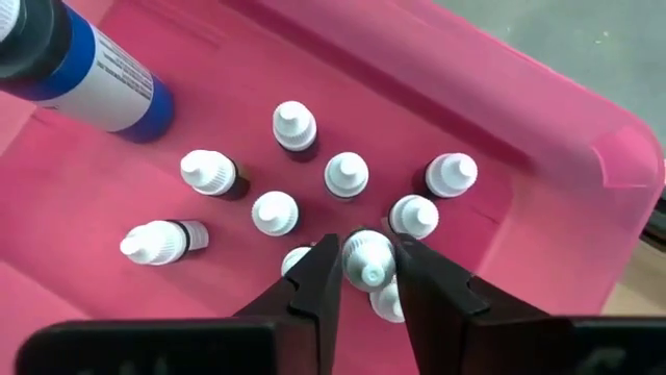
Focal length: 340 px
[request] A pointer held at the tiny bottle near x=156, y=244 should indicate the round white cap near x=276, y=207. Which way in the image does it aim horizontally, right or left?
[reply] right
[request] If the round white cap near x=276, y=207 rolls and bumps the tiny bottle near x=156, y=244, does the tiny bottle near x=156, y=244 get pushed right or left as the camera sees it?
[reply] left
